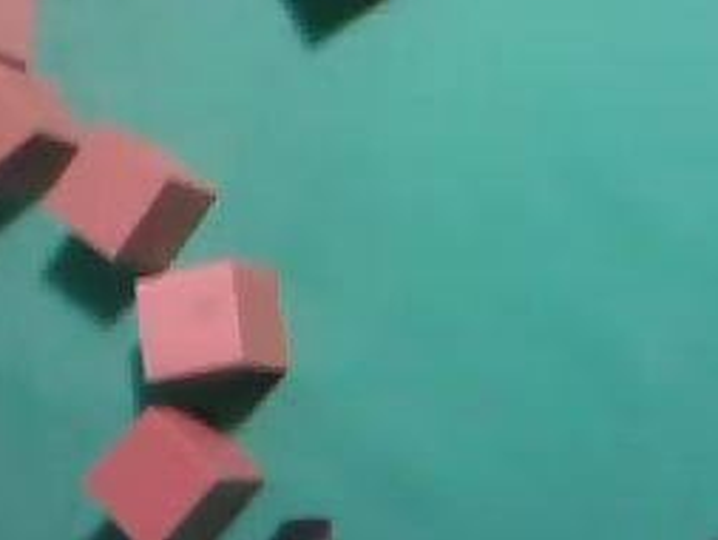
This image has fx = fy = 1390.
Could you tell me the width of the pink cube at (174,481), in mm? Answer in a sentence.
A grasp on the pink cube at (174,481) requires a jaw opening of about 38 mm.
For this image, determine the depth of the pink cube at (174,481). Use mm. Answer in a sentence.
The depth of the pink cube at (174,481) is 377 mm.
